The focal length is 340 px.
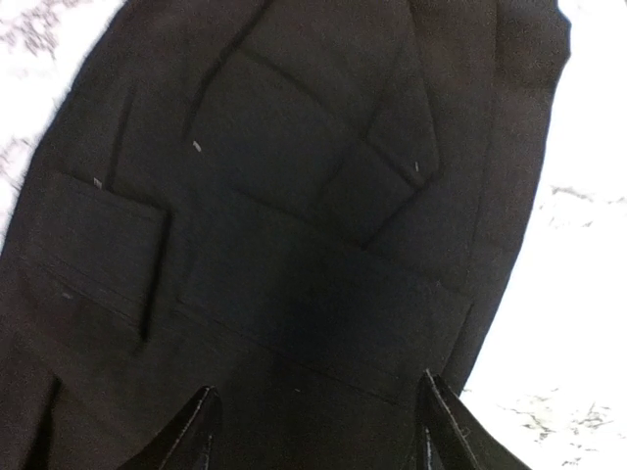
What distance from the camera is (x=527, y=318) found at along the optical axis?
128 mm

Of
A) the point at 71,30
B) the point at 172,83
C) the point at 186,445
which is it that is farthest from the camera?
the point at 71,30

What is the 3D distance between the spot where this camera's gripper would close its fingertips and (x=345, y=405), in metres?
0.04

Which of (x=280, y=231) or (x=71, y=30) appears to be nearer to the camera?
(x=280, y=231)

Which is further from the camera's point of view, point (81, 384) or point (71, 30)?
point (71, 30)

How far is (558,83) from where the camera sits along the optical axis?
0.14 meters

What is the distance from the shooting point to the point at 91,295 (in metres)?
0.14

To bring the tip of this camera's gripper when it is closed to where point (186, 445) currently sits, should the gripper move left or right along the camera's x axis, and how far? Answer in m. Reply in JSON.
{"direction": "left", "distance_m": 0.029}

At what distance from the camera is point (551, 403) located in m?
0.12

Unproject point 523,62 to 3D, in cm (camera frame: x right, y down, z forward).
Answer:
(11.7, -9.1, 13.9)

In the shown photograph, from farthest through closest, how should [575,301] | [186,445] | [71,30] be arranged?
[71,30], [575,301], [186,445]

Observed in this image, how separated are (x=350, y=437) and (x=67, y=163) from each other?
0.20 m

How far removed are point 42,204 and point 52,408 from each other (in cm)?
11.8

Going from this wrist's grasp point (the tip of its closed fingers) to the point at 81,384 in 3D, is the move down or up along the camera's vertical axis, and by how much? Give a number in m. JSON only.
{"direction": "down", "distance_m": 0.024}

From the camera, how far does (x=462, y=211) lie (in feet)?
0.44

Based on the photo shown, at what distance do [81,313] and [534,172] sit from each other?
0.748 ft

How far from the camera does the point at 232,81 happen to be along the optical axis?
0.15 metres

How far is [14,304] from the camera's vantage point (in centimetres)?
14.0

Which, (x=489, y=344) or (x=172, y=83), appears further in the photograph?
(x=172, y=83)

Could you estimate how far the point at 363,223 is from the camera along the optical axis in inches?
5.31

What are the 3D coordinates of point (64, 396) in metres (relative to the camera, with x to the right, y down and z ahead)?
(-0.131, 0.089, 0.136)

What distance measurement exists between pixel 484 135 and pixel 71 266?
0.21 m

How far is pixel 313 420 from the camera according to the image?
12.3cm

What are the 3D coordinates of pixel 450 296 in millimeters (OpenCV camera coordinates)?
(59, 26, 128)

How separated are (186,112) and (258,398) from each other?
5.26 inches

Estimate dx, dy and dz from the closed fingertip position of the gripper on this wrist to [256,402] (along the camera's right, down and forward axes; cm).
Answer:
(-2.1, 1.8, 3.2)

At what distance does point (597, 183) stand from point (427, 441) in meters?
0.15
